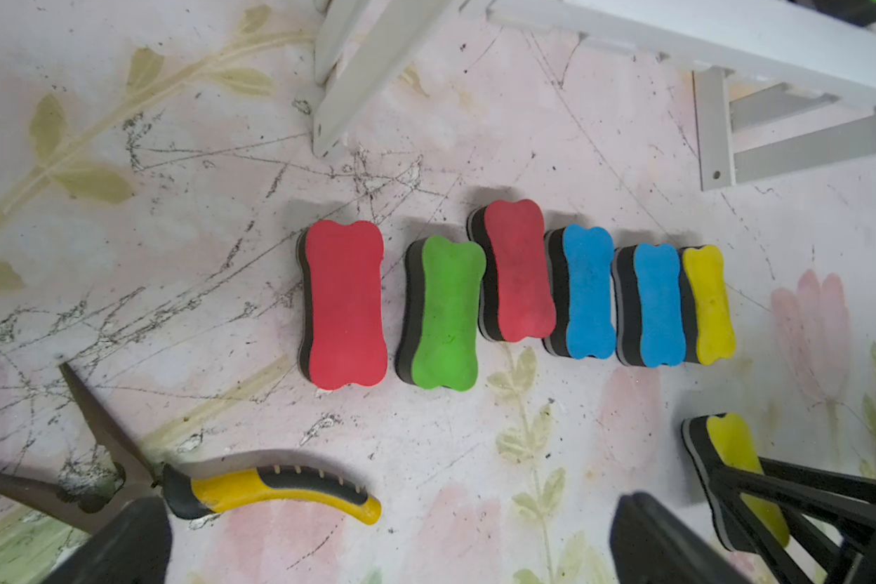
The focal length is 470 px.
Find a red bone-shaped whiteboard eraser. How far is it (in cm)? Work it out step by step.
Location: (341, 253)
Edge pixels: (305, 305), (381, 304)
Apparent span = √((381 − 305)² + (305 − 304)²) = 76 px
Physical span ≈ 3.5 cm
Depth = focal length × physical span / apparent span = 470 × 3.5 / 76 = 21.6 cm
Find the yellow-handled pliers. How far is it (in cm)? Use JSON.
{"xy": [196, 498], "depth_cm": 19.1}
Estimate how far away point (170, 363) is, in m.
0.205
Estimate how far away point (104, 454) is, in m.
0.192
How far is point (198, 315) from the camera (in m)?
0.211
